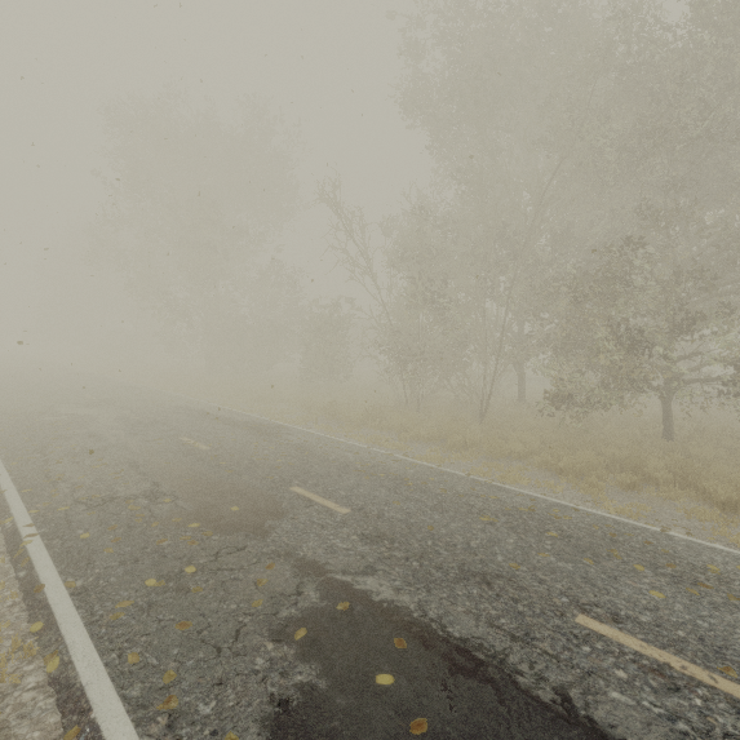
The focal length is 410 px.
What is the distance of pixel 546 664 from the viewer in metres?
3.65

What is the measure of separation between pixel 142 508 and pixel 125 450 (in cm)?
380

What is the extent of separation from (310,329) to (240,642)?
21.9 m

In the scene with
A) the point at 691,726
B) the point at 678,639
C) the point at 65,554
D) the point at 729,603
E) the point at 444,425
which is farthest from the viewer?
the point at 444,425

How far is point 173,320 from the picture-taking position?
25.2 meters

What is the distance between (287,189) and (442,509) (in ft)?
90.2

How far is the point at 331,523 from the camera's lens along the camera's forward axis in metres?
6.27

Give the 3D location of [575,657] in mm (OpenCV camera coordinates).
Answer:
(1844, 2582, 3732)

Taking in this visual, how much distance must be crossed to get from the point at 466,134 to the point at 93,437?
19767mm

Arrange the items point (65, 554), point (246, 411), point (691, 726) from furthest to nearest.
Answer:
point (246, 411)
point (65, 554)
point (691, 726)

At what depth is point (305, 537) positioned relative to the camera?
19.1 feet

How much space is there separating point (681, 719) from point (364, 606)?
2.71m

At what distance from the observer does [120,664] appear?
364 centimetres

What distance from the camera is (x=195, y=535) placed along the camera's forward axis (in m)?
5.85

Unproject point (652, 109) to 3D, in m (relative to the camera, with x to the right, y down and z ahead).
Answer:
(7.63, -7.03, 10.93)

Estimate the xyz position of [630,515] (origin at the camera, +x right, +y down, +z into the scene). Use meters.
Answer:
(4.71, 2.63, 7.45)

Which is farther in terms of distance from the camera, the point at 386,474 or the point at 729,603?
the point at 386,474

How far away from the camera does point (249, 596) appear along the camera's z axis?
4.54 meters

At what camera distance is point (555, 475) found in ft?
32.9

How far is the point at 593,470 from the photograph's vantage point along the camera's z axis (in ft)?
33.0

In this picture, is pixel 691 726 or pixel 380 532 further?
pixel 380 532

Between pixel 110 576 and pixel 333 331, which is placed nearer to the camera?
pixel 110 576

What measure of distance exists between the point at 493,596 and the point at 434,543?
4.16 feet
